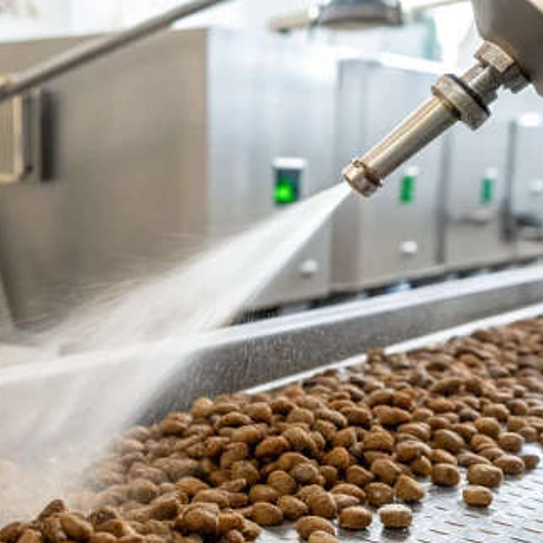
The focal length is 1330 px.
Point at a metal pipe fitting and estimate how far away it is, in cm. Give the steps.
Location: (438, 116)
Edges: (351, 185), (511, 59)
Span in the image = sqrt((511 - 351)^2 + (185 - 59)^2) = 204 px
Actual span ≈ 13.0 cm
Depth = focal length * actual span / span in the image = 1330 * 13.0 / 204 = 84.8 cm
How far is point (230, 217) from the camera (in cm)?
152.3
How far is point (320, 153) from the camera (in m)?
1.684
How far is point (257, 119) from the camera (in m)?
1.555
